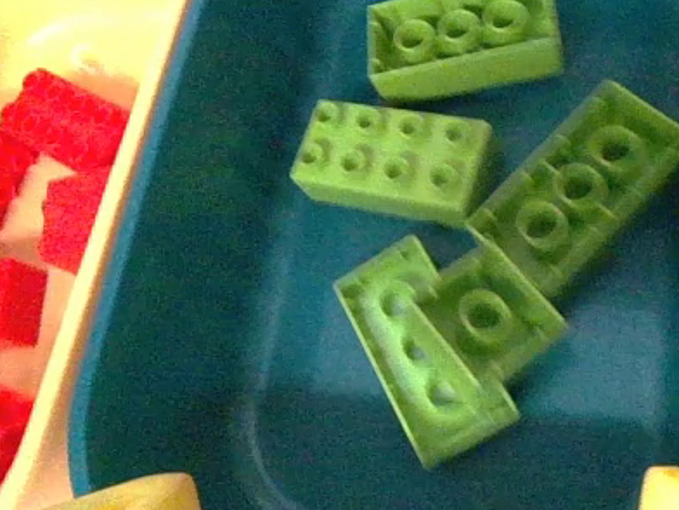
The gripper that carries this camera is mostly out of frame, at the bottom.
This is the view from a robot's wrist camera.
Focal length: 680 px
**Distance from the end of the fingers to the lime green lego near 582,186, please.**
about 0.132 m

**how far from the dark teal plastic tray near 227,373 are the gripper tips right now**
about 0.149 m

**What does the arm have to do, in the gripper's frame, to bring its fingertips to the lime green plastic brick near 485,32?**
0.025 m to the right, 0.041 m up, 0.169 m forward

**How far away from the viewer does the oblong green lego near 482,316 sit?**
about 0.195 m

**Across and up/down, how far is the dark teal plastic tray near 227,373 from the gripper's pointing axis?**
0.062 m to the left, 0.063 m down

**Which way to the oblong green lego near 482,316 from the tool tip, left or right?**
right

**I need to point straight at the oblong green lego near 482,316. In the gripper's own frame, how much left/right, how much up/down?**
0.020 m to the right, 0.029 m down

